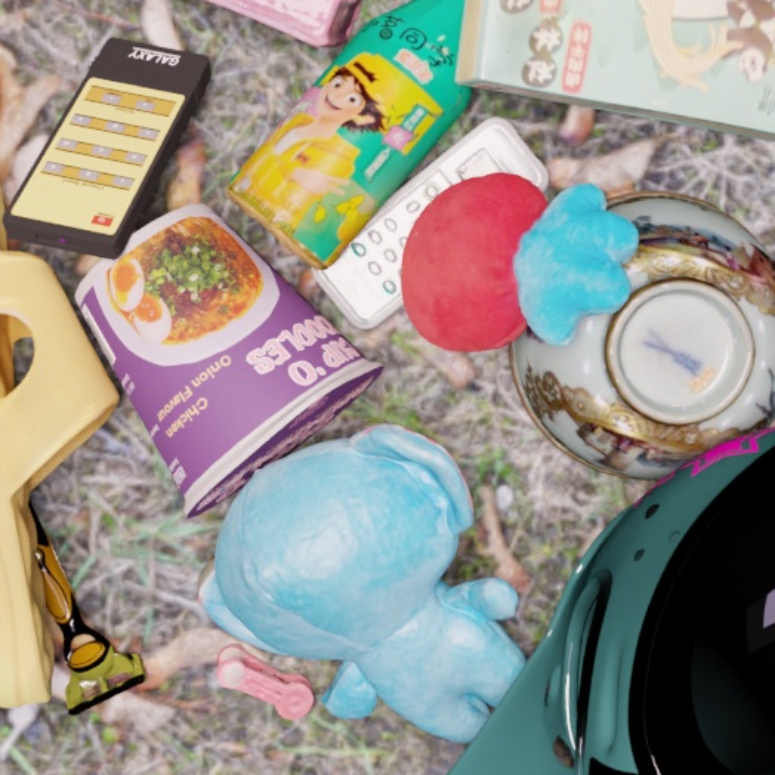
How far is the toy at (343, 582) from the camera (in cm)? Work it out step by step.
Edges: (200, 594), (517, 594)
Actual size ~ 16.1 cm
Size in pixels = 517 - 200 = 317 px
Focal length ~ 1360 px
Depth = focal length * actual size / size in pixels = 1360 * 16.1 / 317 = 69.1 cm
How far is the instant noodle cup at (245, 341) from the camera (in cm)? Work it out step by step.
Edges: (136, 231), (295, 448)
Actual size ~ 13.4 cm
Size in pixels = sqrt((295 - 136)**2 + (448 - 231)**2) = 269 px
Depth = focal length * actual size / size in pixels = 1360 * 13.4 / 269 = 67.7 cm
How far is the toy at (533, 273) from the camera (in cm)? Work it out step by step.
Edges: (403, 252), (635, 252)
Actual size ~ 11.5 cm
Size in pixels = 635 - 403 = 232 px
Depth = focal length * actual size / size in pixels = 1360 * 11.5 / 232 = 67.4 cm
